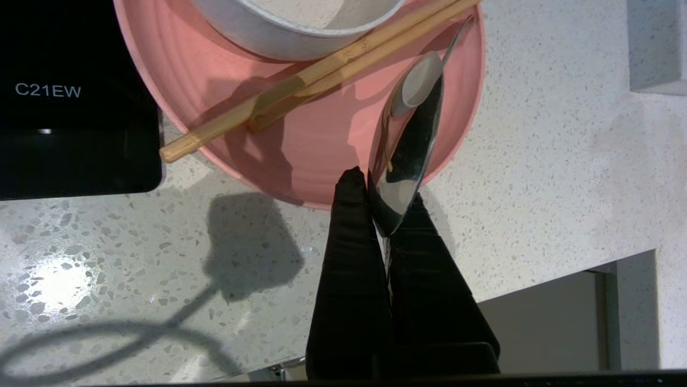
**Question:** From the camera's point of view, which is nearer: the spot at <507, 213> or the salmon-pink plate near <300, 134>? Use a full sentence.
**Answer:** Between the spot at <507, 213> and the salmon-pink plate near <300, 134>, the one closer to the camera is the salmon-pink plate near <300, 134>.

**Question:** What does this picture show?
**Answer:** A black gripper holds a shiny metal utensil over a kitchen-style counter with tableware and a black glossy device on it.

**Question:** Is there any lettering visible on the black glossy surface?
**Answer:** Yes, there is white lettering on it.

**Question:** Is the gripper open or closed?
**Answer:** Closed on a shiny object

